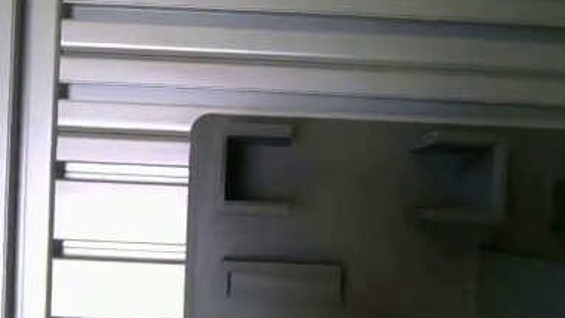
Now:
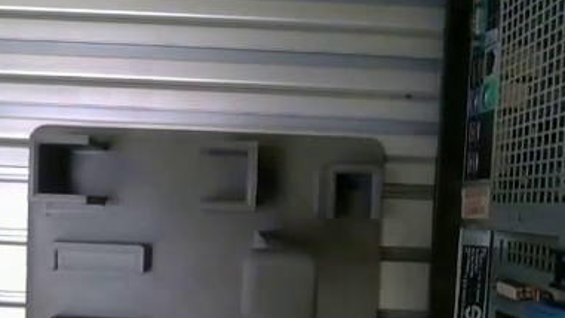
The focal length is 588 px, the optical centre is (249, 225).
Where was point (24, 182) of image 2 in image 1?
[182, 185]
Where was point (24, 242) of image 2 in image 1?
[181, 261]
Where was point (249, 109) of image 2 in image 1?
[460, 95]
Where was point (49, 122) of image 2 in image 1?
[211, 111]
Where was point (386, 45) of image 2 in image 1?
out of view
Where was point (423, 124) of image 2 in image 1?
out of view
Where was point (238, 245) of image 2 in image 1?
[449, 265]
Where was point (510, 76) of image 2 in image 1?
out of view
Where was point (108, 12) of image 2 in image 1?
out of view
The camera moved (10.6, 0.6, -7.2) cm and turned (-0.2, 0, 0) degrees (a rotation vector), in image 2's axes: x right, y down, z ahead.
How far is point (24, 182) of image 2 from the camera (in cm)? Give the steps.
In image 1: (182, 185)
Lens distortion: small
With the camera's turn undone = (182, 185) rotated by (0.2, 0, 0) degrees = (182, 183)
Parallax in x = 182 − 24 = 158 px
Pixels from centre = 182 − 249 = -67 px
Depth = (focal length × move right − pixels from centre × move ahead) ÷ parallax = (588 × 10.6 − (-67) × (-7.2)) ÷ 158 = (6232.8 − 482.4) ÷ 158 = 5750.4 ÷ 158 = 36.4 cm
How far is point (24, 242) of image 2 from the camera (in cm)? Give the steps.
In image 1: (181, 261)
Lens distortion: small
With the camera's turn undone = (181, 261) rotated by (0.2, 0, 0) degrees = (181, 259)
Parallax in x = 181 − 24 = 157 px
Pixels from centre = 181 − 249 = -68 px
Depth = (focal length × move right − pixels from centre × move ahead) ÷ parallax = (588 × 10.6 − (-68) × (-7.2)) ÷ 157 = (6232.8 − 489.6) ÷ 157 = 5743.2 ÷ 157 = 36.6 cm
